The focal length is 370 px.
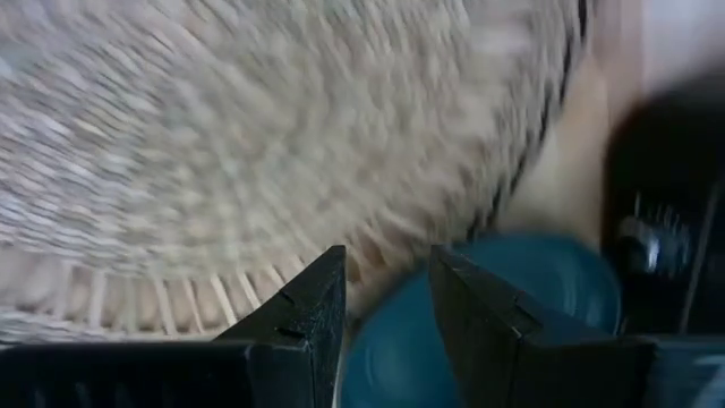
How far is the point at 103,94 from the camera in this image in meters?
0.145

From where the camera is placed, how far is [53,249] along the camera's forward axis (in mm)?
168

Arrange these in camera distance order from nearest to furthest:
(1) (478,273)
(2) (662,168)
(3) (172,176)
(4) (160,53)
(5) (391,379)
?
(1) (478,273) < (4) (160,53) < (3) (172,176) < (2) (662,168) < (5) (391,379)

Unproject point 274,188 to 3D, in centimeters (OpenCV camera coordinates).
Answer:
(-4.4, -0.8, 18.9)

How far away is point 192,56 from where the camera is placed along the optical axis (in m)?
0.147

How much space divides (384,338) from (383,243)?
0.209 ft

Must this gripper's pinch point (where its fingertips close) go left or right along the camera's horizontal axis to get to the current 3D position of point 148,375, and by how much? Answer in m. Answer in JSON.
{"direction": "left", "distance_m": 0.031}

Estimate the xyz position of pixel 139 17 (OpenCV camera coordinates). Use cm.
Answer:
(-8.3, -7.0, 13.7)

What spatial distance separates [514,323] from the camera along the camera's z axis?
6.4 centimetres

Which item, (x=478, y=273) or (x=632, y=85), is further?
(x=632, y=85)

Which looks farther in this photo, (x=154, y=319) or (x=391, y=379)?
(x=391, y=379)

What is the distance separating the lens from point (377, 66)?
17.3 centimetres

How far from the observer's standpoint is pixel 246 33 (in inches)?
5.94

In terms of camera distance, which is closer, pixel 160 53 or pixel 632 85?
pixel 160 53

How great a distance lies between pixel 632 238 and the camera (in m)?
0.224

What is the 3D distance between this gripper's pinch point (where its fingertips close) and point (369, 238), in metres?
0.106

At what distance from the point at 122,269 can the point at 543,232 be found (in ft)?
0.811

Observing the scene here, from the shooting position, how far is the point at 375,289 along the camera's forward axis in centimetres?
23.2

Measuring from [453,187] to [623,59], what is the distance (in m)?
0.115

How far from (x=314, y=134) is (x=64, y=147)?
0.104 meters

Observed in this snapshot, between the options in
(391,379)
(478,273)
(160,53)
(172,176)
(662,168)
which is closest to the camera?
(478,273)

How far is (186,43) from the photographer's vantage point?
145mm

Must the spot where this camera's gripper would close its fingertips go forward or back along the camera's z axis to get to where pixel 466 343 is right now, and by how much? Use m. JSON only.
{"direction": "back", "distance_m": 0.027}

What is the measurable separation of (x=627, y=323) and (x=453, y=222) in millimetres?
153

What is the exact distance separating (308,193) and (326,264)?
4.17 inches

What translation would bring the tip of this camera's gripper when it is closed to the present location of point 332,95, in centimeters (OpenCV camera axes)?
(-2.4, -7.0, 6.5)

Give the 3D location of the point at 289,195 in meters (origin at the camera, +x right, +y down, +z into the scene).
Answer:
(-0.037, -0.005, 0.192)
